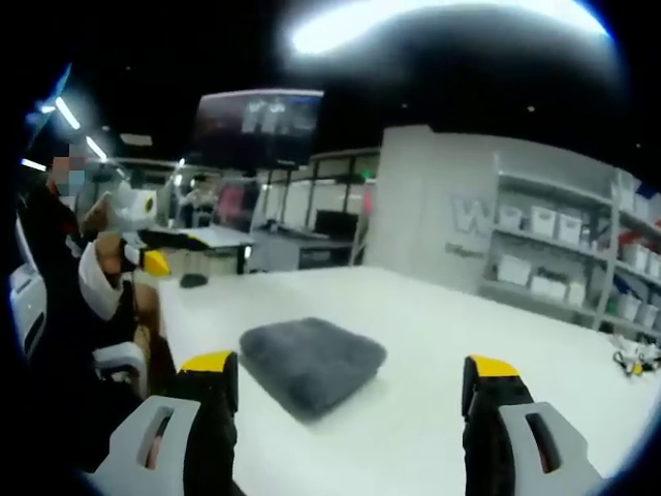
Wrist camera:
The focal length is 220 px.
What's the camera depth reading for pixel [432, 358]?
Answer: ~0.42 metres
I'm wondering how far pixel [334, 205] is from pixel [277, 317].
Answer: ~4.06 metres
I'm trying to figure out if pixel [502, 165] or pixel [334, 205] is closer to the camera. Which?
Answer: Pixel [502, 165]
